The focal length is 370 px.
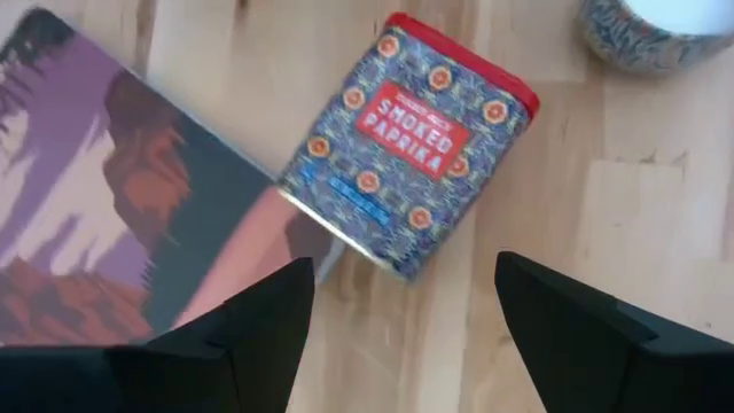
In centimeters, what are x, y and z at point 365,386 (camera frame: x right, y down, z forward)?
(-0.2, 8.2, 17.3)

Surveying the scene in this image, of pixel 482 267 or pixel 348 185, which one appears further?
pixel 482 267

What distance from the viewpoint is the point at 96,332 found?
0.182 m

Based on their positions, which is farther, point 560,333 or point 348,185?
point 348,185

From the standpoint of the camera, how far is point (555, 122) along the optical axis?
0.566 ft

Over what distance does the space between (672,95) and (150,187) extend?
251 mm

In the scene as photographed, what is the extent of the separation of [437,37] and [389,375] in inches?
5.72

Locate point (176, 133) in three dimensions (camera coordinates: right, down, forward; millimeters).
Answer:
(-97, -39, 186)

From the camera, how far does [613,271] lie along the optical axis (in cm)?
16.4

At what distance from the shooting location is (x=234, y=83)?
0.634 ft

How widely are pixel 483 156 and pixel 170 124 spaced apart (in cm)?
15.4

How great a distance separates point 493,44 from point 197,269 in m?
0.179

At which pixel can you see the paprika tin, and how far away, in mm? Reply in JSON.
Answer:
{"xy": [410, 146], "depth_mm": 134}

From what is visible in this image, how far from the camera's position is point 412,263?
0.130m

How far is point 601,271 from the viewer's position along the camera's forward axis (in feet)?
0.541

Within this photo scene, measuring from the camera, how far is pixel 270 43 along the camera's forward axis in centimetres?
19.3

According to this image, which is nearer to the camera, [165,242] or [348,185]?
[348,185]

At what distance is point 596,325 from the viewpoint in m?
0.066
